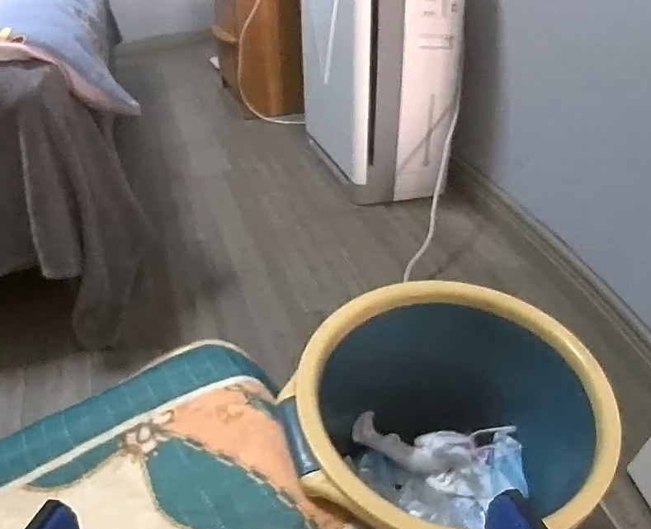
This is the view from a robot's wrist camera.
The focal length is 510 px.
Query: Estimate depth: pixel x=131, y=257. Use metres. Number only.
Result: 0.865
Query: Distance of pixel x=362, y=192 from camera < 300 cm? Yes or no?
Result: Yes.
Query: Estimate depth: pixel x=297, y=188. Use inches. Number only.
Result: 47.8
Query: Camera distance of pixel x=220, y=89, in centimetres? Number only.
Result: 194.5
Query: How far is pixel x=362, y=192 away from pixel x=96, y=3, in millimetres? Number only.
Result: 909
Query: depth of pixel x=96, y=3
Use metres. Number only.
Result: 1.182
